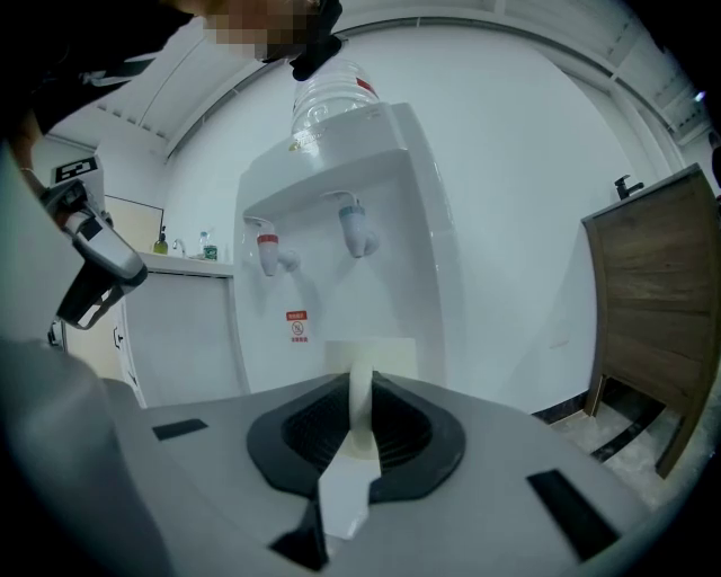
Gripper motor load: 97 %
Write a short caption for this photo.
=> A gripper's wide-angle camera faces a white water dispenser in a bright room.
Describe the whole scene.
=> A white water dispenser with a clear bottle on top stands against a white wall, with one red-ringed tap and one blue-ringed tap on its front. A white counter with bottles on it is to the left, and a wooden cabinet with a black faucet is to the right. Part of a person in dark clothing and another handheld device show at the upper left.
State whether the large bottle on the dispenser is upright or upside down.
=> The large bottle is upside down on top of the dispenser.
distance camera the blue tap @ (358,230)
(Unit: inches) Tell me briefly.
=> It's 6.0 inches away.
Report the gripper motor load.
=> The gripper motor load is 97 %.
